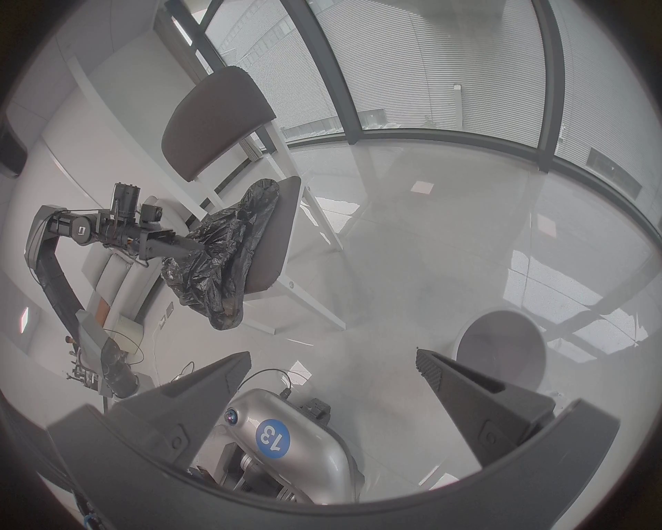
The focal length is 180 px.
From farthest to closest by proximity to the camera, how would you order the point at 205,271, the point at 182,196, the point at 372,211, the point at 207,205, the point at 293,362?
the point at 207,205
the point at 182,196
the point at 372,211
the point at 293,362
the point at 205,271

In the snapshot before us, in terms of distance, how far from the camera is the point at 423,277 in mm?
614

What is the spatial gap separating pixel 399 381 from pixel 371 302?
0.963 feet

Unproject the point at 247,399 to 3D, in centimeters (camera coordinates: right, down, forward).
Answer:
(-22.4, 36.3, 38.4)

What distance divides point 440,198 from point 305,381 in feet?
3.28

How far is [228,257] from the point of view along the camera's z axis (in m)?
0.34

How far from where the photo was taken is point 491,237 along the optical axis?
21.81 inches

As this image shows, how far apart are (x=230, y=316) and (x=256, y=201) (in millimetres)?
266

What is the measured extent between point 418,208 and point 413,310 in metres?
0.49

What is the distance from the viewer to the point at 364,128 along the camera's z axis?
132.4 centimetres

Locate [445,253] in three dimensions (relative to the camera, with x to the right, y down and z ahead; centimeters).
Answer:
(45.2, -4.8, 61.9)

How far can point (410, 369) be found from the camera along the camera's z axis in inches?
19.08

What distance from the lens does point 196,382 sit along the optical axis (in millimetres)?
47

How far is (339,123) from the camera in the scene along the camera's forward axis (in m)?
1.41

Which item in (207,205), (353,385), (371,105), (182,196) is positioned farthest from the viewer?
(207,205)

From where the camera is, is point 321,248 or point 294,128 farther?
point 294,128

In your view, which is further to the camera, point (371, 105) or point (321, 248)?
point (371, 105)

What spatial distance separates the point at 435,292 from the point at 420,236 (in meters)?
0.25

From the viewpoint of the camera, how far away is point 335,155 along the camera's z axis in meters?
1.37

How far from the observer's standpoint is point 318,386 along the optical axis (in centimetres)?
56.7

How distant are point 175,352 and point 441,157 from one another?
2230mm

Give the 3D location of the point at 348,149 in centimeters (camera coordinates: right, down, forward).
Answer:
(16.1, -97.1, 133.8)

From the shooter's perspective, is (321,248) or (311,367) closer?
(311,367)
